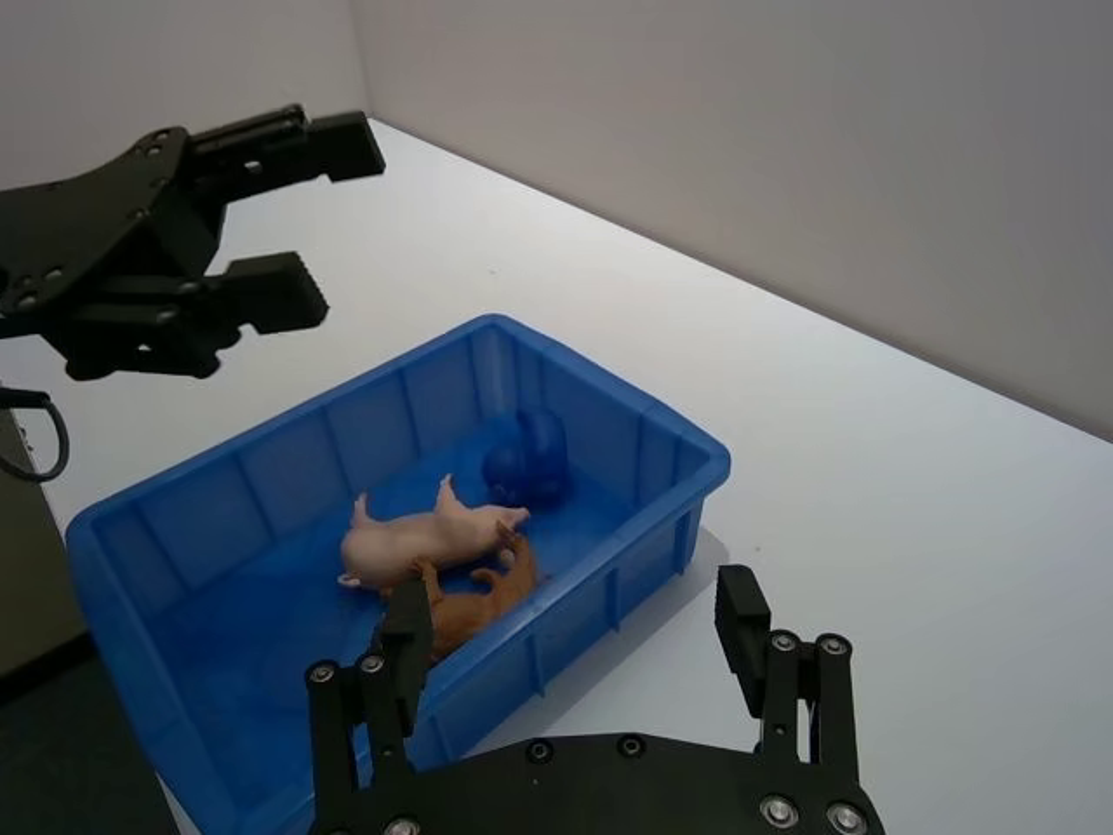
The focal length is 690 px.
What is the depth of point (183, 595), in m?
0.338
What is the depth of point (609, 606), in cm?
30.8
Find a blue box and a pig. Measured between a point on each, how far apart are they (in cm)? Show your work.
Blue box: at (206, 566), depth ≈ 34.0 cm
Pig: at (454, 534), depth ≈ 33.8 cm
Offset in the image plane ≈ 12.6 cm
Depth offset = 34.0 - 33.8 = 0.2 cm
Straight-line distance = √(offset in the image plane² + depth offset²) = √(12.6² + 0.2²) = 12.6 cm
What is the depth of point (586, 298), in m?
0.552
